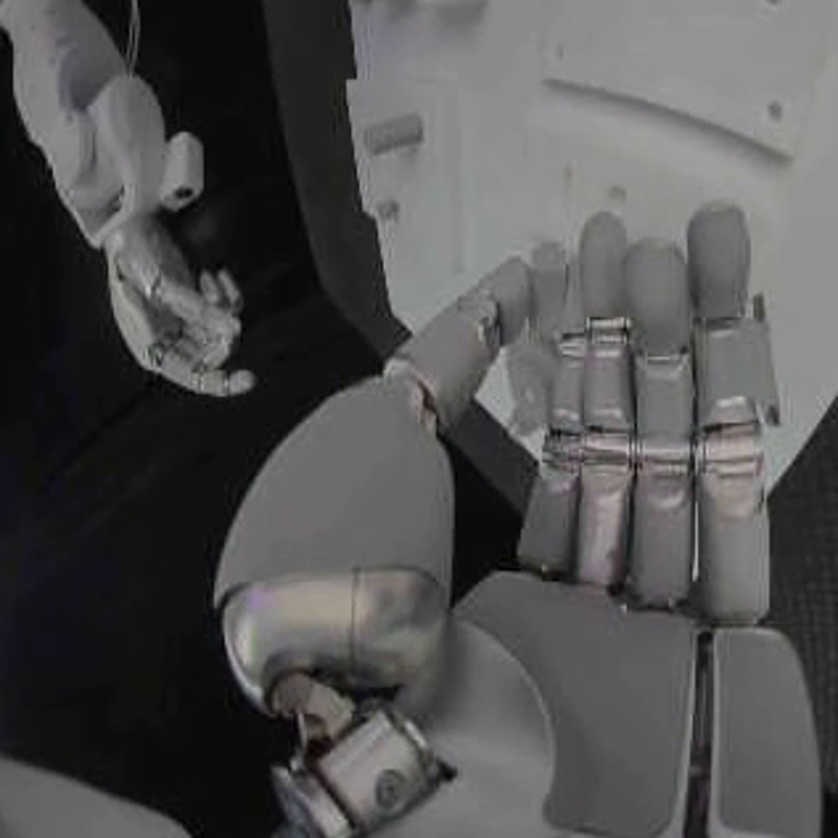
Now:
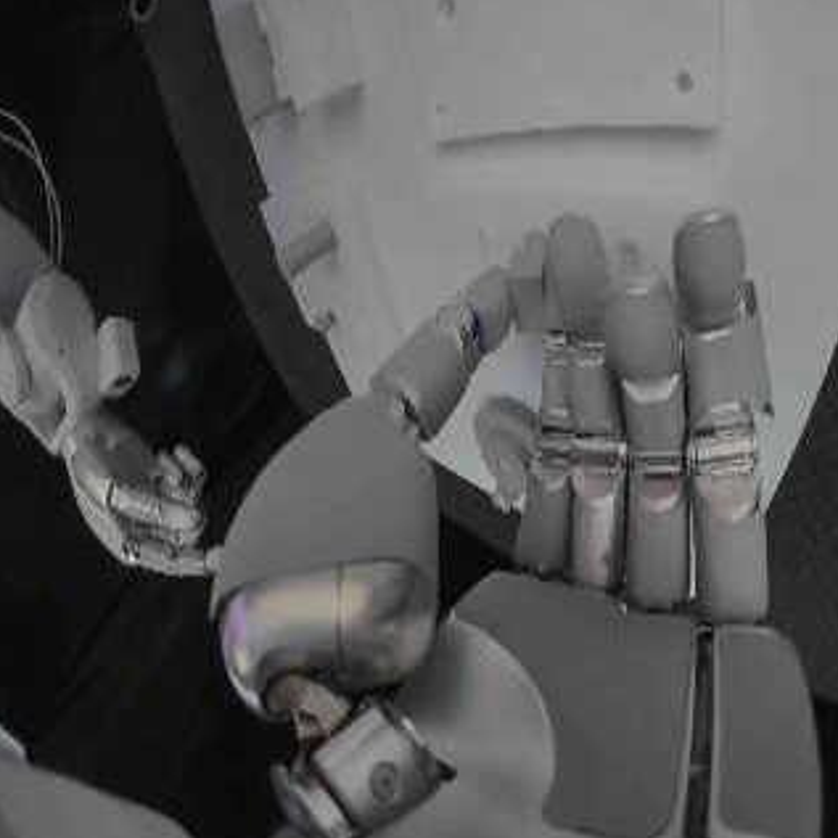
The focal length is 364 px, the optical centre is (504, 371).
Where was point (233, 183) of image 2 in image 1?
[319, 55]
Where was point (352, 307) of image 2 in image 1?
[418, 204]
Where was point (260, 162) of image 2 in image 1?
[355, 42]
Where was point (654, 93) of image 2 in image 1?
[748, 111]
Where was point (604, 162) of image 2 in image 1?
[691, 151]
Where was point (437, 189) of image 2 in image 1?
[536, 120]
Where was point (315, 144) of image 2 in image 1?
[422, 41]
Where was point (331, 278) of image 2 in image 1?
[406, 170]
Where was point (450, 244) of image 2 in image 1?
[535, 173]
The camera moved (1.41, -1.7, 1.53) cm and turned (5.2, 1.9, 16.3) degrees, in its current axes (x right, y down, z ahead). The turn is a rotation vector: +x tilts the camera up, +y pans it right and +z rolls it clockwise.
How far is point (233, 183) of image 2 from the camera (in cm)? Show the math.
Same point in image 1: (319, 55)
Lens distortion: too large to triangulate
Depth ≈ 30.6 cm
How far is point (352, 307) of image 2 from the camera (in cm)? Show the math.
Same point in image 1: (418, 204)
Lens distortion: too large to triangulate
Depth ≈ 24.2 cm
